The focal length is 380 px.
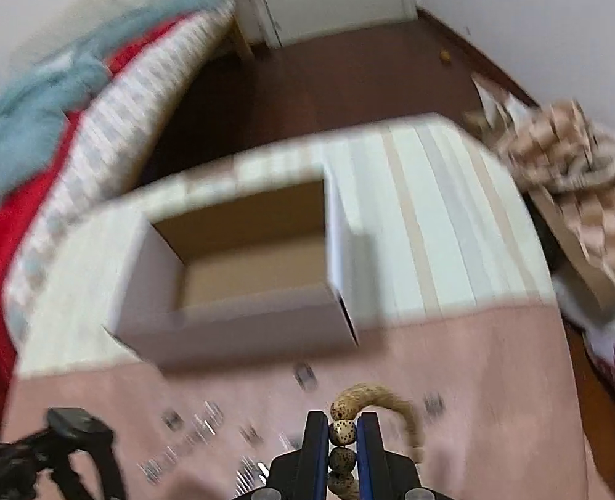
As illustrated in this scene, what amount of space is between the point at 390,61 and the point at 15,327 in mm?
1720

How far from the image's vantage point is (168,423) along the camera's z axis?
269 millimetres

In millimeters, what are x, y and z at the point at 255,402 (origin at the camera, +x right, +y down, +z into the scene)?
(-40, 110, 261)

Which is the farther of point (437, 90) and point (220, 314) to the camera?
point (437, 90)

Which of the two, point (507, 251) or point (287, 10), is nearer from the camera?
point (507, 251)

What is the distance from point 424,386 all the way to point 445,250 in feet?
0.392

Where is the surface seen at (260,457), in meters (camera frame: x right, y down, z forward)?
(-0.035, 0.140, 0.233)

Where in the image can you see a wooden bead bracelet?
(381, 401)

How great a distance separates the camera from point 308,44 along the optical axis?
202.2 cm

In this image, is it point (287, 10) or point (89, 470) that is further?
point (287, 10)

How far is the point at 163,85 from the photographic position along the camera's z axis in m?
0.925

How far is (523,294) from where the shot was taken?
0.839ft

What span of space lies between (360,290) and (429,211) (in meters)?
0.101

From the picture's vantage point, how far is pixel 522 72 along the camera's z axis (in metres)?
1.061

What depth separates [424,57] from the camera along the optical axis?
5.149 ft

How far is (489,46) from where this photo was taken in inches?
49.10

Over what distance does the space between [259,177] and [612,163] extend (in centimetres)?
64.6

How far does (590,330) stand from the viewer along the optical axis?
0.540 metres
